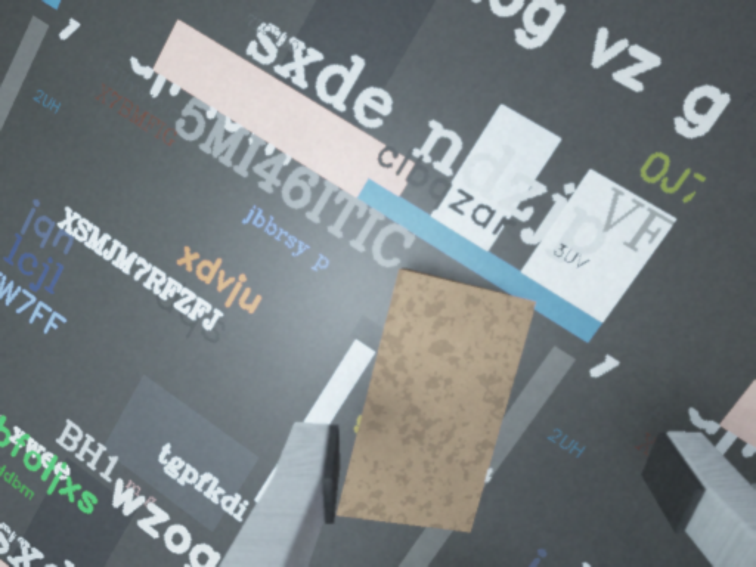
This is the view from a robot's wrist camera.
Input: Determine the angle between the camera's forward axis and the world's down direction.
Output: 10°
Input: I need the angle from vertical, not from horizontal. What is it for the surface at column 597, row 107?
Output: 90°
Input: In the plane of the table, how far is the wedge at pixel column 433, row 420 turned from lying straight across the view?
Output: 76°
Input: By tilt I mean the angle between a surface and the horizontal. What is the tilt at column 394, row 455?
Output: 20°
